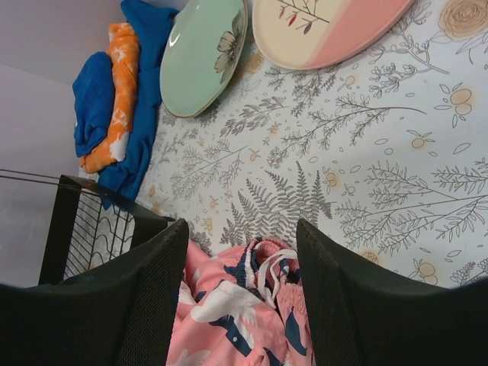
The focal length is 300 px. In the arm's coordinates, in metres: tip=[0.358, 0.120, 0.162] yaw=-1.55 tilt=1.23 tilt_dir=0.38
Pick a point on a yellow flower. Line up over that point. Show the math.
Yellow flower: at (463, 18)
Spot straight below the gripper: (365, 235)
Error right in the image ≈ 0.088 m
Error up in the image ≈ 0.160 m
Image right, in the arm's axes = (cos(yaw), sin(yaw)) = (cos(-1.55), sin(-1.55)) = (0.021, -1.000)
Image up, in the arm's axes = (-sin(yaw), cos(yaw)) = (1.000, 0.021)
Move = error right * image right + error up * image up = 0.088 * (0.021, -1.000) + 0.160 * (1.000, 0.021) = (0.162, -0.085) m
Goal = tip + move = (0.358, 0.120) + (0.162, -0.085) = (0.520, 0.035) m
Length of the move = sqrt(0.162^2 + (-0.085)^2) = 0.183 m
Lined up before moving (within 0.02 m)? 0.183 >= 0.02, so no
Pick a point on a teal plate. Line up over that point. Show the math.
Teal plate: at (203, 47)
Spot straight below the gripper: (365, 235)
Error right in the image ≈ -0.213 m
Error up in the image ≈ 0.282 m
Image right, in the arm's axes = (cos(yaw), sin(yaw)) = (cos(-1.55), sin(-1.55)) = (0.021, -1.000)
Image up, in the arm's axes = (-sin(yaw), cos(yaw)) = (1.000, 0.021)
Move = error right * image right + error up * image up = -0.213 * (0.021, -1.000) + 0.282 * (1.000, 0.021) = (0.278, 0.219) m
Goal = tip + move = (0.358, 0.120) + (0.278, 0.219) = (0.636, 0.339) m
Length of the move = sqrt(0.278^2 + 0.219^2) = 0.354 m
Lined up before moving (within 0.02 m)? 0.354 >= 0.02, so no
